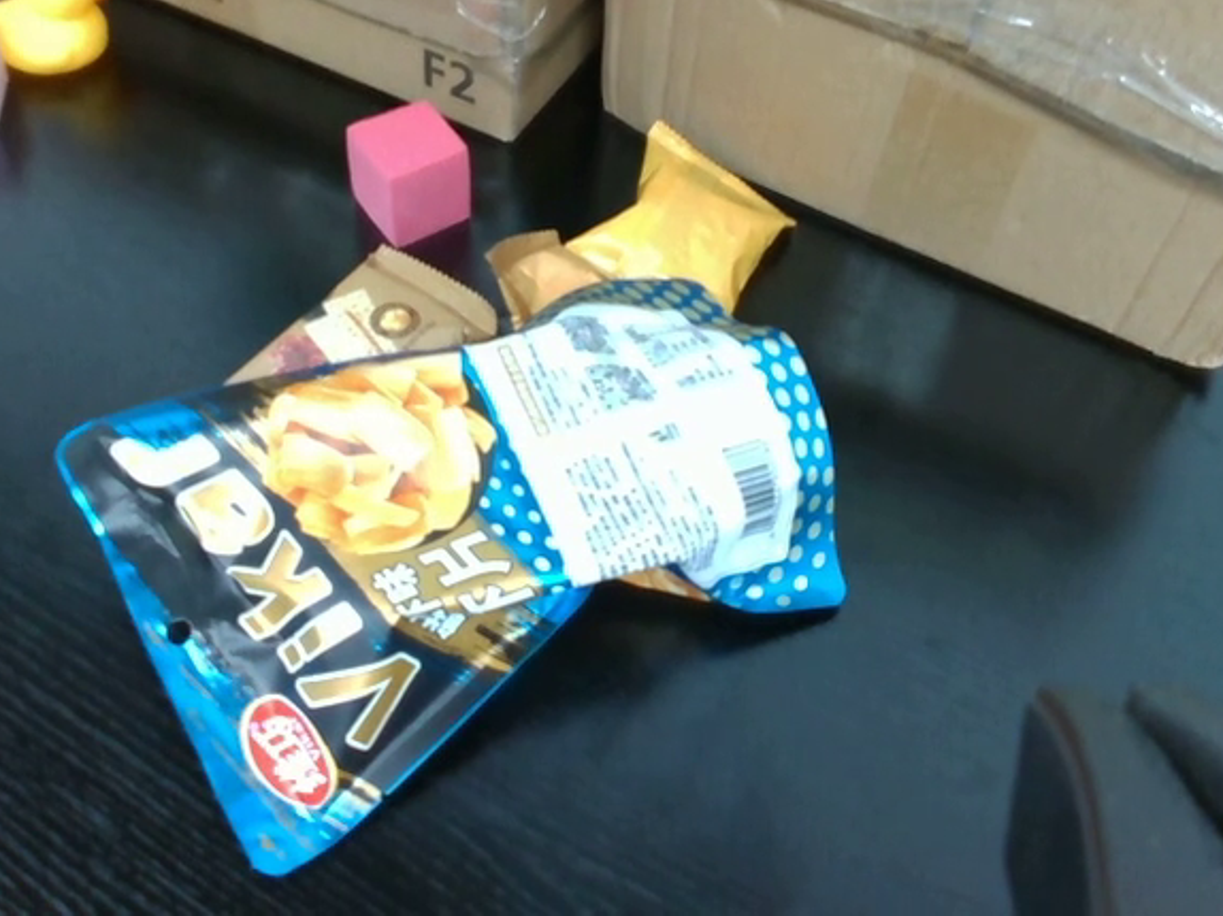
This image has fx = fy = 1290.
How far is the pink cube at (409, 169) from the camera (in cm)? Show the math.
Physical size ≈ 5.2 cm
Opposite edges: (389, 111), (432, 233)
Size in pixels = √((432 - 389)² + (233 - 111)²) = 129 px
Distance from the camera = focal length · physical size / size in pixels = 1290 · 5.2 / 129 = 52.0 cm
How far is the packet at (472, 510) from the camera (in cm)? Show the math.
Physical size ≈ 23.0 cm
Opposite edges: (153, 664), (798, 353)
Size in pixels = √((798 - 153)² + (664 - 353)²) = 716 px
Distance from the camera = focal length · physical size / size in pixels = 1290 · 23.0 / 716 = 41.4 cm
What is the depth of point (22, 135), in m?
0.555
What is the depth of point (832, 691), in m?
0.428
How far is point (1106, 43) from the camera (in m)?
0.427
